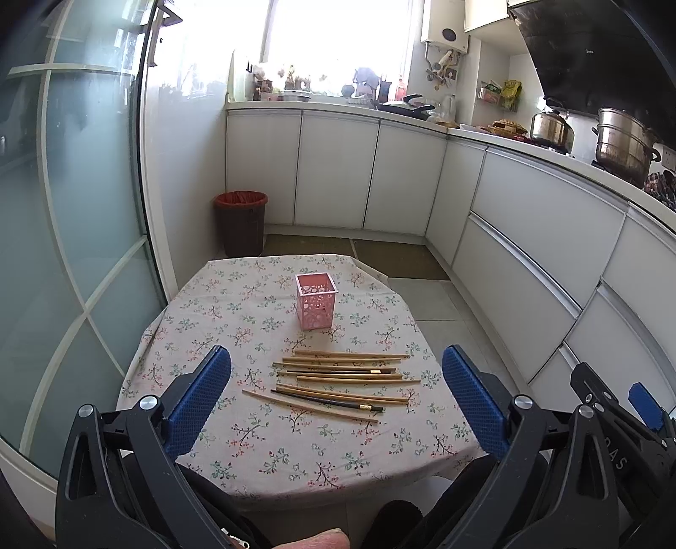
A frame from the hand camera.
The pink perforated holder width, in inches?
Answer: 3.1 in
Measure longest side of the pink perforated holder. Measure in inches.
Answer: 4.9 in
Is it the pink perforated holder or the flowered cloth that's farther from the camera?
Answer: The pink perforated holder
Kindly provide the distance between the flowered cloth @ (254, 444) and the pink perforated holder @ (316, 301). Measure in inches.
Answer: 11.9 in
